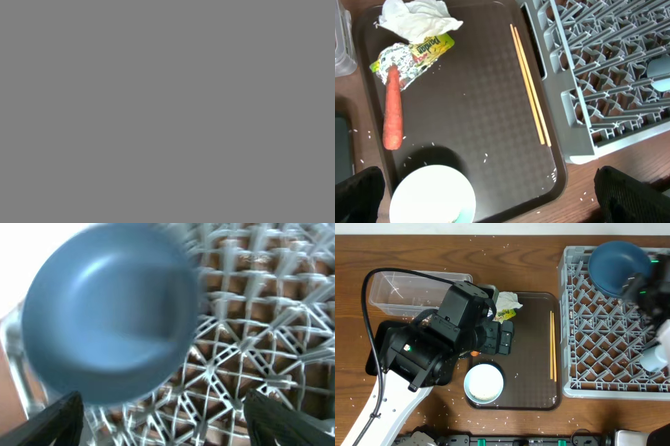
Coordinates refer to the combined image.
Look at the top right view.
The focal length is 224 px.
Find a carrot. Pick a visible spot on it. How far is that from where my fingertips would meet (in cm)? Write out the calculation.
Where the fingertips would meet: at (488, 178), depth ≈ 9.5 cm
Carrot: at (393, 109), depth ≈ 34.3 cm
Forward = object depth − fingertip depth = 34.3 − 9.5 = 24.8 cm
Right of the fingertips ≈ -15.0 cm
Down from the fingertips ≈ -1.8 cm
Straight-line distance = √(forward² + right² + down²) = √(24.8² + (-15.0)² + (-1.8)²) = 29.0 cm
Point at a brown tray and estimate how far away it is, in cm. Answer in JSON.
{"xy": [489, 99], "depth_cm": 40.7}
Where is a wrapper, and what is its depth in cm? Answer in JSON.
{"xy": [417, 54], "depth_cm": 37.2}
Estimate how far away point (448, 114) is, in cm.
38.5
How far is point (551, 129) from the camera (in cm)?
42.1
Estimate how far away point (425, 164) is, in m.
0.36
